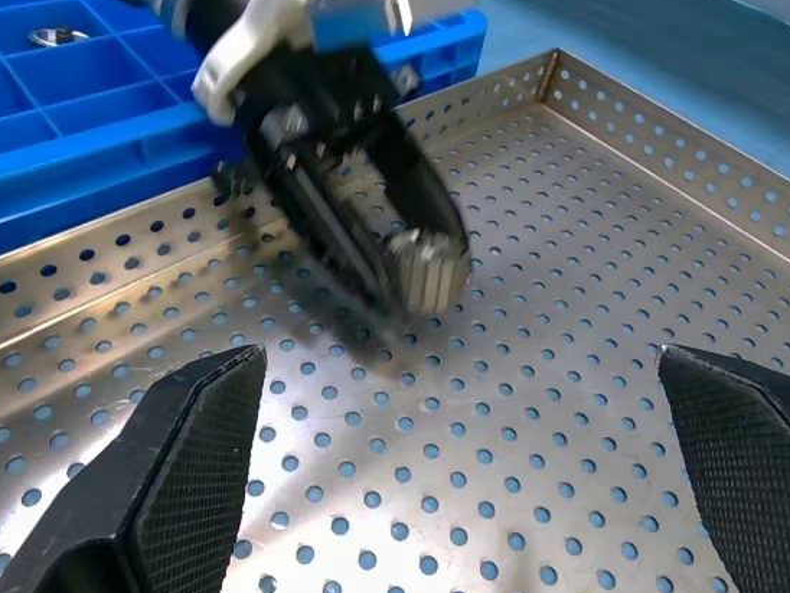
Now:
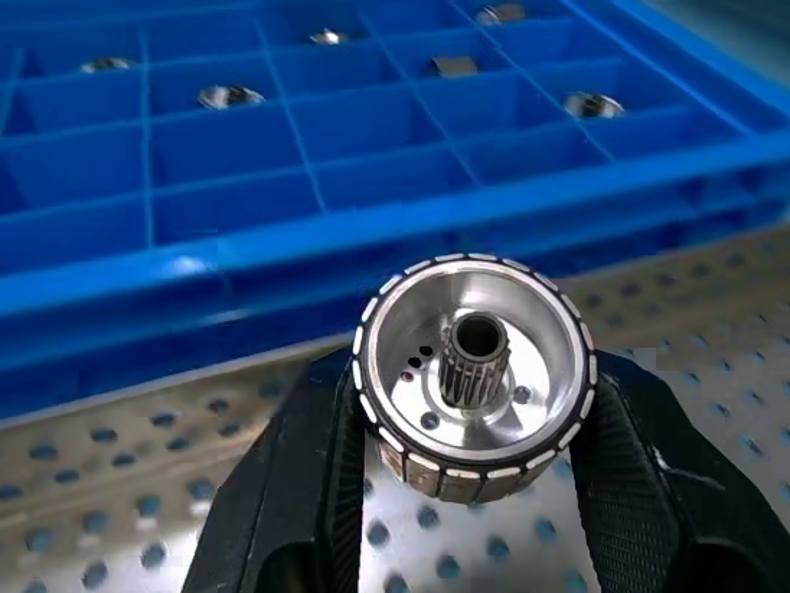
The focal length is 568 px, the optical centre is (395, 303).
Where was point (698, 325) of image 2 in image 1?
[437, 151]
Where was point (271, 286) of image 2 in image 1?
[175, 147]
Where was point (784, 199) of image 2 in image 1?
[471, 65]
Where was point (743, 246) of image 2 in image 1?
[451, 97]
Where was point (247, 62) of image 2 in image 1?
[72, 8]
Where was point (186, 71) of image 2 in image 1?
[20, 19]
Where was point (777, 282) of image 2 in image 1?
[478, 121]
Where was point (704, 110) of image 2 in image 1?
hidden
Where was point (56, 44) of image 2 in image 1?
out of view
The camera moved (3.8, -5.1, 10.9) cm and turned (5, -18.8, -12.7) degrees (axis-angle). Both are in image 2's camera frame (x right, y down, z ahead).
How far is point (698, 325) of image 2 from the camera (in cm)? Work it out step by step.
In image 1: (437, 151)
Lens distortion: small
Corrected for the turn = (437, 151) rotated by (-5, 18.8, 12.7) degrees = (663, 227)
Parallax in y = 227 - 325 = -98 px
Pixels from centre = 227 - 303 = -76 px
Depth = (focal length * move down - pixels from centre * move ahead) / parallax = (568 * (-5.1) - (-76) * 10.9) / (-98) = (-2896.8 - (-828.4)) / (-98) = -2068.4 / (-98) = 21.1 cm
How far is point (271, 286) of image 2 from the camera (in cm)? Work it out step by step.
In image 1: (175, 147)
Lens distortion: small
Corrected for the turn = (175, 147) rotated by (-5, 18.8, 12.7) degrees = (403, 185)
Parallax in x = 403 - 271 = 132 px
Pixels from centre = 403 - 395 = 8 px
Depth = (focal length * move right - pixels from centre * move ahead) / parallax = (568 * 3.8 - 8 * 10.9) / 132 = (2158.4 - 87.2) / 132 = 2071.2 / 132 = 15.7 cm
